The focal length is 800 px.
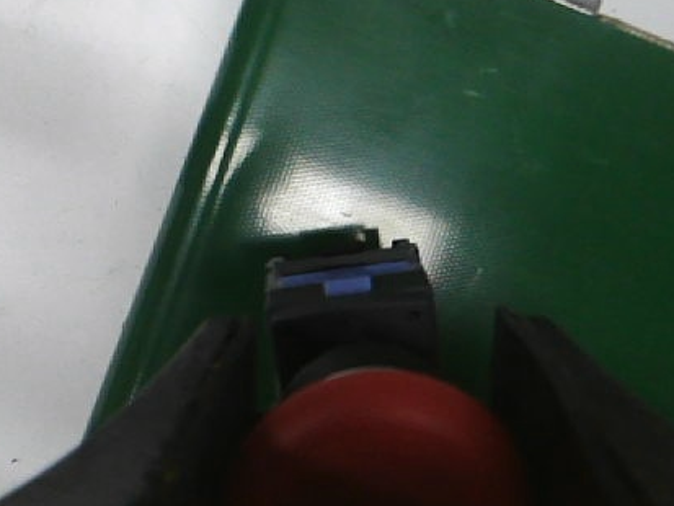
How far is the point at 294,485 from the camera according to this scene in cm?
10.2

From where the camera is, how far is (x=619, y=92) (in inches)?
7.45

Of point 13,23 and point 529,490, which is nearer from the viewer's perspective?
point 529,490

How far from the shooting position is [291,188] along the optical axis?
0.18 m

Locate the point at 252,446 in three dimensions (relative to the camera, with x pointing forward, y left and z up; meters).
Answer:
(0.105, 0.011, -0.024)

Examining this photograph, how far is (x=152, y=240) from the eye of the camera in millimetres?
248

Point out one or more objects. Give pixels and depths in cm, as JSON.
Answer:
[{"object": "green belt", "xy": [583, 208], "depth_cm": 19.1}]

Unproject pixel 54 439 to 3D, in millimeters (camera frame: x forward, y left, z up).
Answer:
(250, 84, -55)

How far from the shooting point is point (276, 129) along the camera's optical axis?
0.18 metres

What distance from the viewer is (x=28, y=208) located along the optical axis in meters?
0.24

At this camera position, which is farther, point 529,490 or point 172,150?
point 172,150

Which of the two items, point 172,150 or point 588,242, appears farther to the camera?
point 172,150

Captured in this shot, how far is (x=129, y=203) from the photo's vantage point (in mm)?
246

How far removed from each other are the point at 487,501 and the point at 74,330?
17.5 cm

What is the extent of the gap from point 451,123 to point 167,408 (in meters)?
0.11

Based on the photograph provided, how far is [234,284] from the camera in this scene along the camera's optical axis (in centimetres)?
18.4

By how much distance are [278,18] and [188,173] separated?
0.135ft

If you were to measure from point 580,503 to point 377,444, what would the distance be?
0.03 meters
